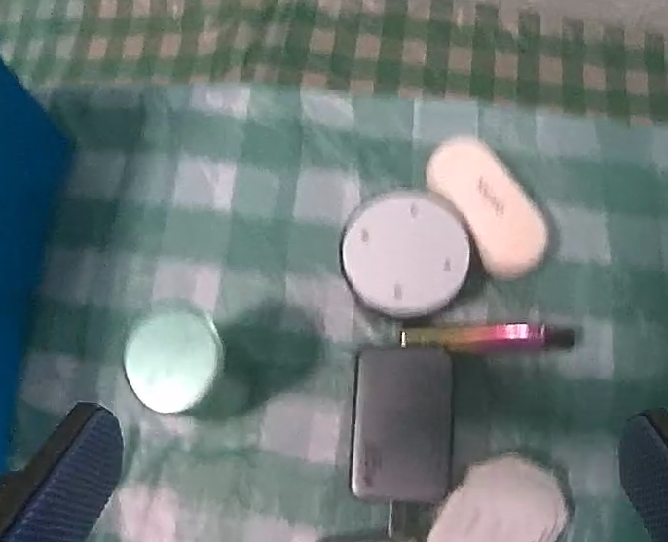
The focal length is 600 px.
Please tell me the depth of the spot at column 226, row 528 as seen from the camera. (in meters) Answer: 0.262 m.
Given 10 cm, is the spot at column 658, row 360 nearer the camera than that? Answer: No.
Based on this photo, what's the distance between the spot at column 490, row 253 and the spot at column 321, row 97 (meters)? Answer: 0.133 m.
